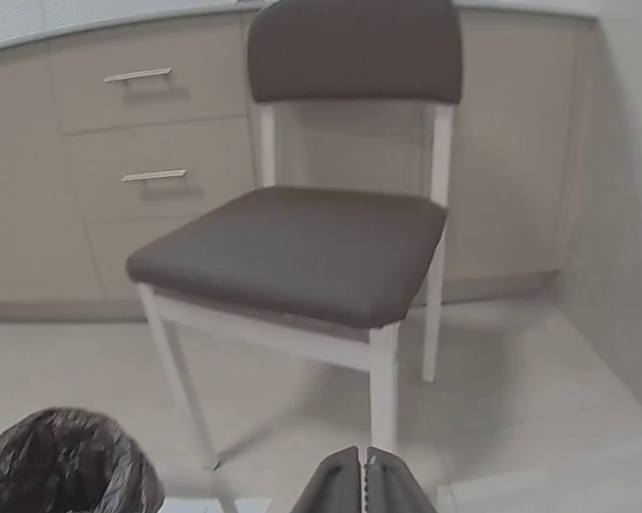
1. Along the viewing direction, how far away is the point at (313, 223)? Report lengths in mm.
610
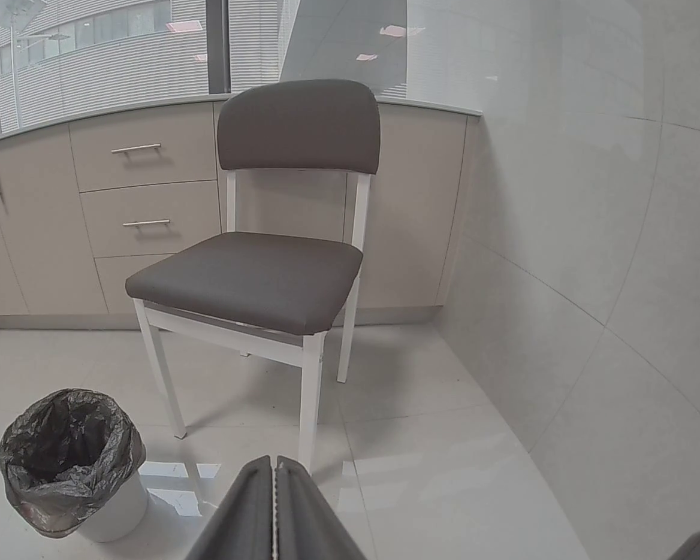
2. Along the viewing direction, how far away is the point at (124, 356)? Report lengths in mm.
857
